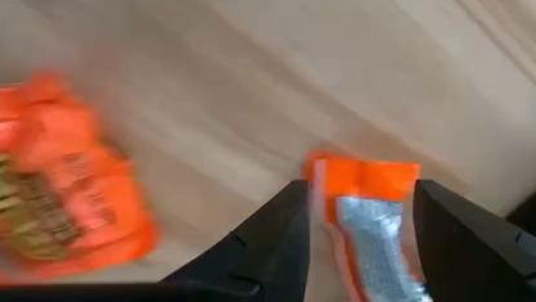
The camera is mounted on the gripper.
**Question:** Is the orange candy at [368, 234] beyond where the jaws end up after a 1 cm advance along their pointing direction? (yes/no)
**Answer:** Yes

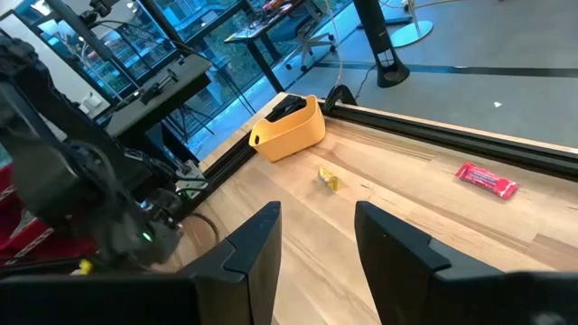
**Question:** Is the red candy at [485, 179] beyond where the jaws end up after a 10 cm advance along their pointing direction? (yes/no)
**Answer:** Yes

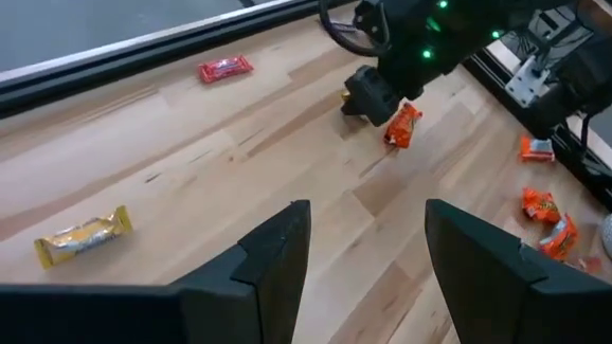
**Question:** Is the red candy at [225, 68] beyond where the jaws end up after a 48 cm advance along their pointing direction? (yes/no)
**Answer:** No

